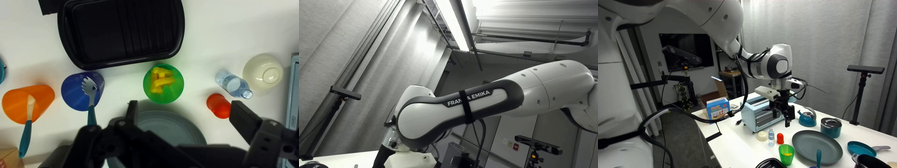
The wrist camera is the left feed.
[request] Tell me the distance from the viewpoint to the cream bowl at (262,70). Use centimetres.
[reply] 35.8
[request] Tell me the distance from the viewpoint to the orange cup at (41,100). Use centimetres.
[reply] 36.0
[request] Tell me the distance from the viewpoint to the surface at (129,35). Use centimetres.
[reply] 37.4
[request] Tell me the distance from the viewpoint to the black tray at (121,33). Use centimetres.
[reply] 37.4
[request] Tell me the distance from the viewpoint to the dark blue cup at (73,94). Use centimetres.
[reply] 37.0
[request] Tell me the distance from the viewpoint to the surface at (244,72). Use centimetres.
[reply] 38.7
